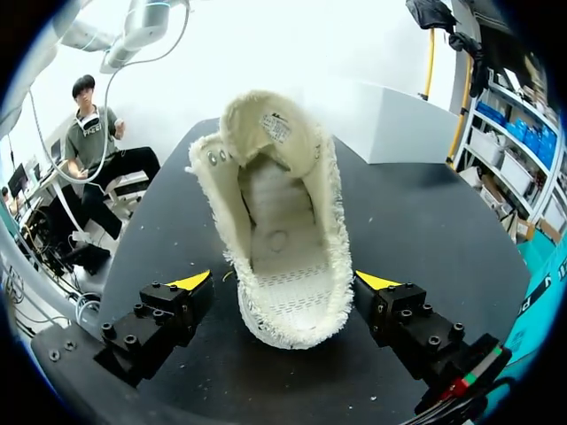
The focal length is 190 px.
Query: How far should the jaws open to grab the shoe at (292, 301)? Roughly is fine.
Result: about 8 centimetres
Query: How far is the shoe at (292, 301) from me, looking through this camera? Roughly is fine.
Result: about 12 centimetres
